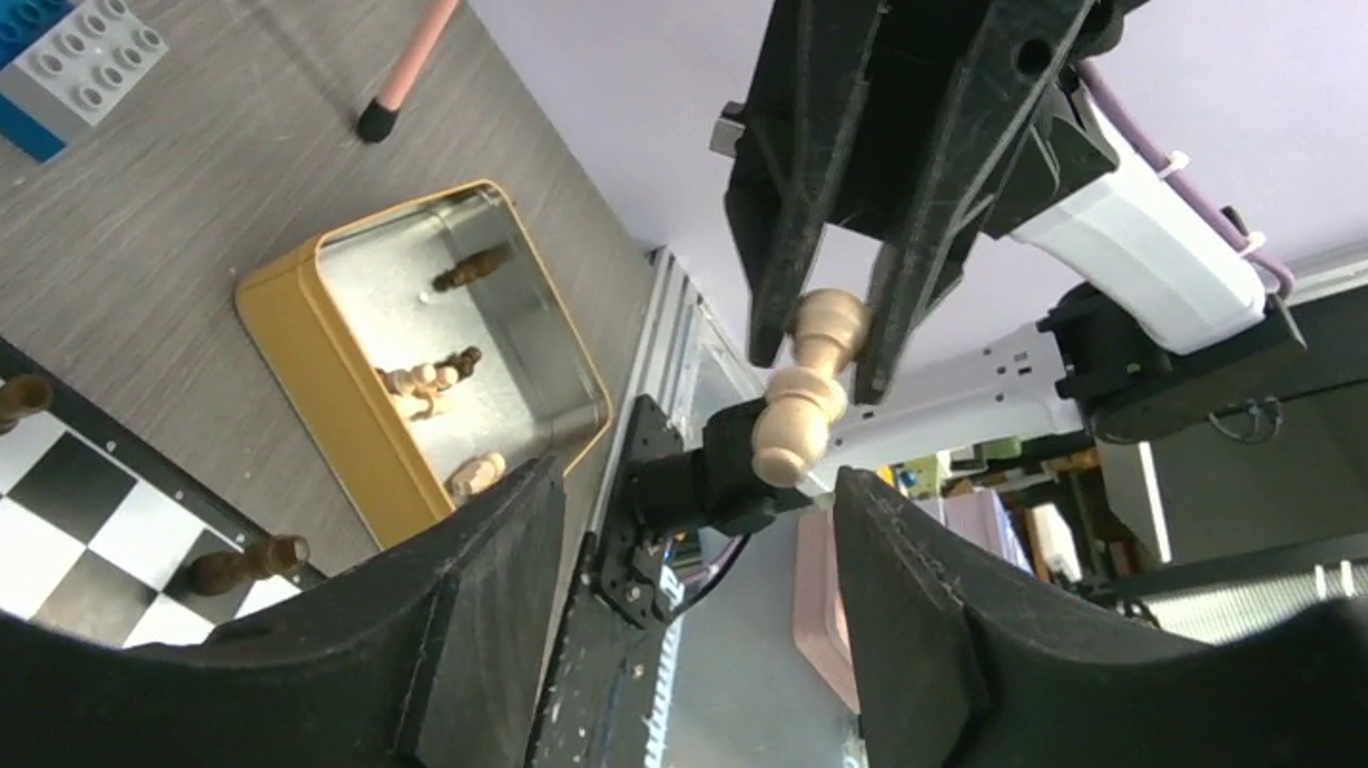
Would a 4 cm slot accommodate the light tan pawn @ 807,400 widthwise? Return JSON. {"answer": true}
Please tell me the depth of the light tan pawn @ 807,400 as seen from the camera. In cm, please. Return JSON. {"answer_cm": 15.3}
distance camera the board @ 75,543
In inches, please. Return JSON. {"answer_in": 11.7}
